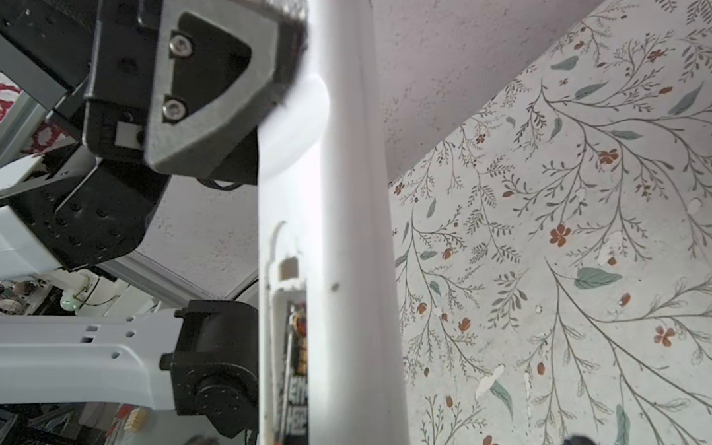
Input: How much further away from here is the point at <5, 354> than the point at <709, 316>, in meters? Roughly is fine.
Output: 0.10 meters
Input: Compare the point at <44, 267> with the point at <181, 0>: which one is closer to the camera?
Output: the point at <181, 0>
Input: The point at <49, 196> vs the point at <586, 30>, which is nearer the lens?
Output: the point at <49, 196>
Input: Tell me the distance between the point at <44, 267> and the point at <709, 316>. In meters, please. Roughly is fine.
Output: 0.39 meters
